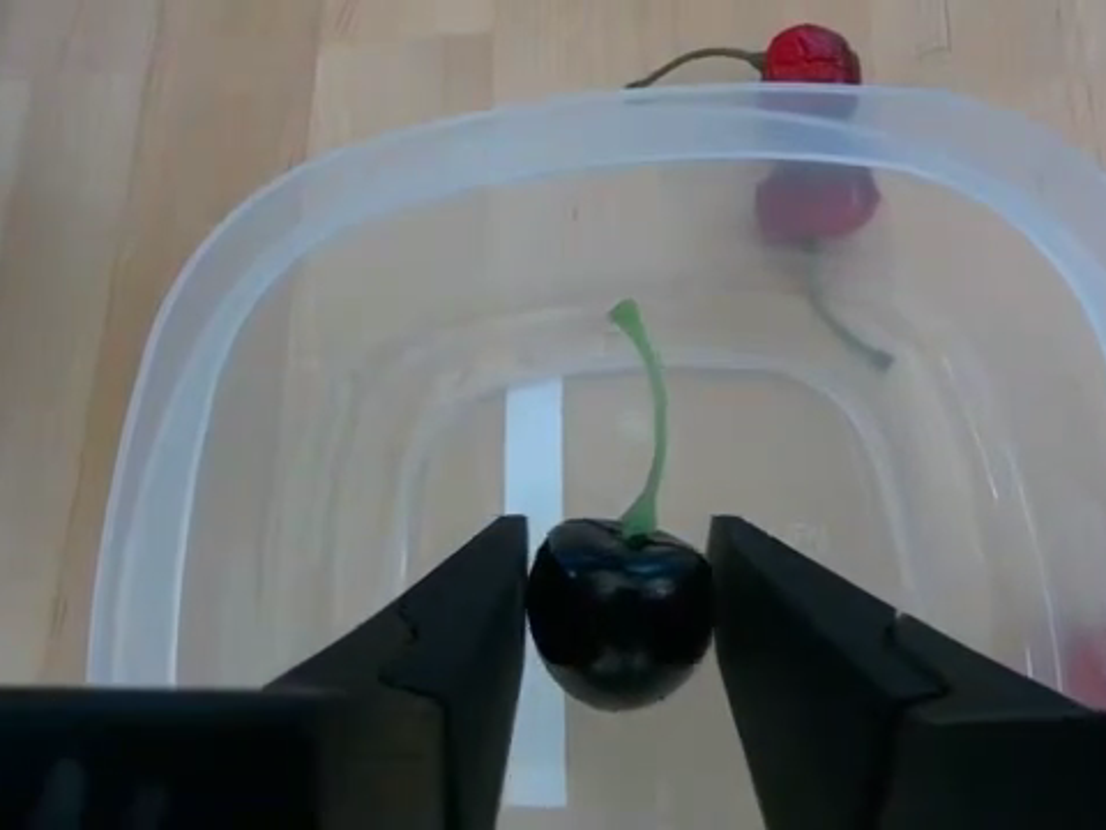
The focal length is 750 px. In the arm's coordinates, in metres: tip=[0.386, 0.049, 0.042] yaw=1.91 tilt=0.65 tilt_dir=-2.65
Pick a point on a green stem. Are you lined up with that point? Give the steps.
Green stem: at (660, 427)
Going straight down, the gripper lands at: (621, 553)
Gap right in the picture ~ 0.007 m
Gap up in the picture ~ 0.029 m
Picture right, in the arm's axes = (cos(yaw), sin(yaw)) = (cos(1.91), sin(1.91)) = (-0.333, 0.943)
Picture up, in the arm's axes = (-sin(yaw), cos(yaw)) = (-0.943, -0.333)
Move = gap right * picture right + gap up * picture up = 0.007 * (-0.333, 0.943) + 0.029 * (-0.943, -0.333) = (-0.030, -0.003) m
Target = tip + move = (0.386, 0.049) + (-0.030, -0.003) = (0.356, 0.046) m
Length of the move = sqrt((-0.030)**2 + (-0.003)**2) = 0.030 m
Lined up (within 0.02 m)? 0.030 >= 0.02, so no
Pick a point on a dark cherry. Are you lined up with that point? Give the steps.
Dark cherry: at (618, 612)
Going straight down, the gripper lands at: (621, 553)
Gap right in the picture ~ 0.000 m
Gap up in the picture ~ -0.009 m
Picture right, in the arm's axes = (cos(yaw), sin(yaw)) = (cos(1.91), sin(1.91)) = (-0.333, 0.943)
Picture up, in the arm's axes = (-sin(yaw), cos(yaw)) = (-0.943, -0.333)
Move = gap right * picture right + gap up * picture up = 0.000 * (-0.333, 0.943) + (-0.009) * (-0.943, -0.333) = (0.008, 0.003) m
Target = tip + move = (0.386, 0.049) + (0.008, 0.003) = (0.394, 0.052) m
Length of the move = sqrt(0.008**2 + 0.003**2) = 0.009 m
Lined up (within 0.02 m)? 0.009 < 0.02, so yes
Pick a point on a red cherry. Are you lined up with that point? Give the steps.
Red cherry: at (809, 54)
Going straight down, the gripper lands at: (621, 553)
Gap right in the picture ~ 0.045 m
Gap up in the picture ~ 0.115 m
Picture right, in the arm's axes = (cos(yaw), sin(yaw)) = (cos(1.91), sin(1.91)) = (-0.333, 0.943)
Picture up, in the arm's axes = (-sin(yaw), cos(yaw)) = (-0.943, -0.333)
Move = gap right * picture right + gap up * picture up = 0.045 * (-0.333, 0.943) + 0.115 * (-0.943, -0.333) = (-0.123, 0.004) m
Target = tip + move = (0.386, 0.049) + (-0.123, 0.004) = (0.263, 0.053) m
Length of the move = sqrt((-0.123)**2 + 0.004**2) = 0.123 m
Lined up (within 0.02 m)? 0.123 >= 0.02, so no
